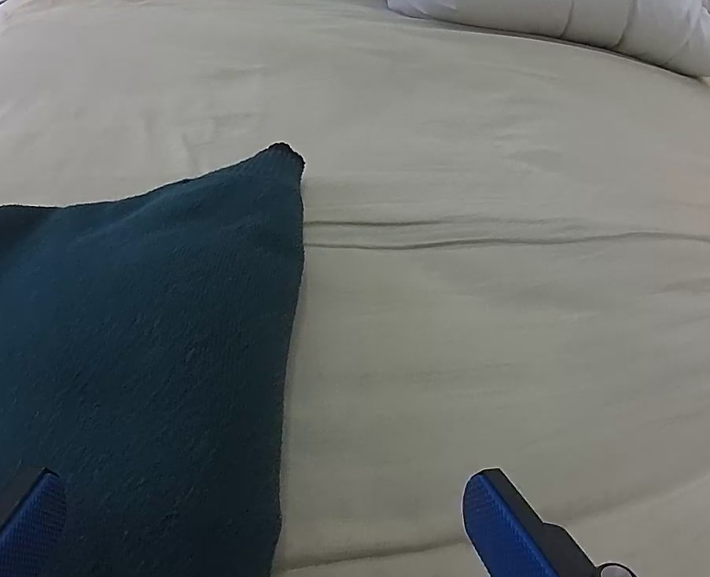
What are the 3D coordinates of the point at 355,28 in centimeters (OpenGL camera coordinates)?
(1.2, 29.3, -48.9)

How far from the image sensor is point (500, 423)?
0.600ft

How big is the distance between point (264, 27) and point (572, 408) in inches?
19.00

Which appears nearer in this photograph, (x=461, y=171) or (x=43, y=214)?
(x=43, y=214)

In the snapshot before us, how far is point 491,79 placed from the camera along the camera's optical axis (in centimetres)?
41.8

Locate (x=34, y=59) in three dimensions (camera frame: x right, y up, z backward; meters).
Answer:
(-0.352, 0.281, -0.422)

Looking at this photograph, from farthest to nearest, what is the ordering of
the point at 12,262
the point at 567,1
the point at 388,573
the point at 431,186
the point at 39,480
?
the point at 567,1
the point at 431,186
the point at 12,262
the point at 388,573
the point at 39,480

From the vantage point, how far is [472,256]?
0.805 ft

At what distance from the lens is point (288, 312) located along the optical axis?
0.197m

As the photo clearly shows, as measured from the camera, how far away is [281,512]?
148mm

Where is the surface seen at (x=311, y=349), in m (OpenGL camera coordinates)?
(-0.018, -0.025, -0.195)

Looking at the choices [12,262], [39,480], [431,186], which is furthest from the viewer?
[431,186]

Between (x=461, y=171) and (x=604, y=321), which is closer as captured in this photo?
(x=604, y=321)

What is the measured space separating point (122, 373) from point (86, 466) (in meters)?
0.037

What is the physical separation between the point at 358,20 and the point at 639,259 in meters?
0.419

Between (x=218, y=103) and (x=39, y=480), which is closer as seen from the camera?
(x=39, y=480)

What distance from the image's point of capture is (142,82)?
14.19 inches

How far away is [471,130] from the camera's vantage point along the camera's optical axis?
33.9 centimetres

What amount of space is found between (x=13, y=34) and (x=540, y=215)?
0.732 m

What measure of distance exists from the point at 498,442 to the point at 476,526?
7.5cm

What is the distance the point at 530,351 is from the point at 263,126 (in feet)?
0.732

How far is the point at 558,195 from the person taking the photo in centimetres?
30.0

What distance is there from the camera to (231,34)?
455 millimetres
